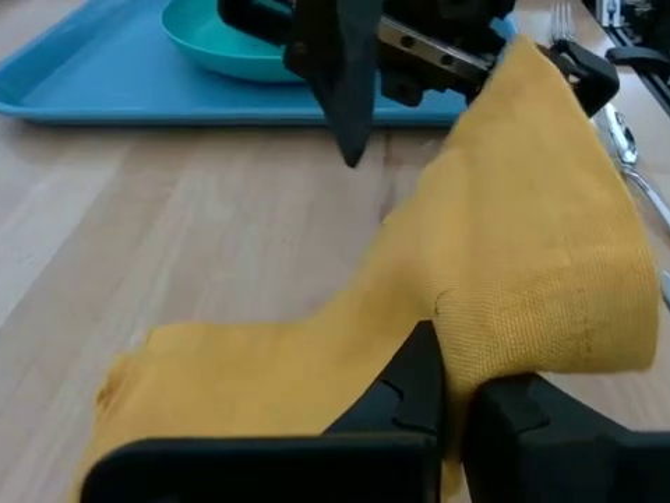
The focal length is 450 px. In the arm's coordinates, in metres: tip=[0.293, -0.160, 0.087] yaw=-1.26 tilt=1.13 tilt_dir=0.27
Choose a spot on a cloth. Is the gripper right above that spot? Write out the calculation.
Cloth: at (508, 257)
Going straight down, the gripper lands at: (437, 336)
Error right in the picture ≈ 0.011 m
Error up in the picture ≈ 0.002 m
Picture right, in the arm's axes = (cos(yaw), sin(yaw)) = (cos(-1.26), sin(-1.26)) = (0.306, -0.952)
Picture up, in the arm's axes = (-sin(yaw), cos(yaw)) = (0.952, 0.306)
Move = error right × picture right + error up × picture up = 0.011 × (0.306, -0.952) + 0.002 × (0.952, 0.306) = (0.005, -0.010) m
Target = tip + move = (0.293, -0.160) + (0.005, -0.010) = (0.298, -0.170) m
Distance to move = √(0.005² + (-0.010)²) = 0.011 m
Lined up (within 0.02 m)? 0.011 < 0.02, so yes
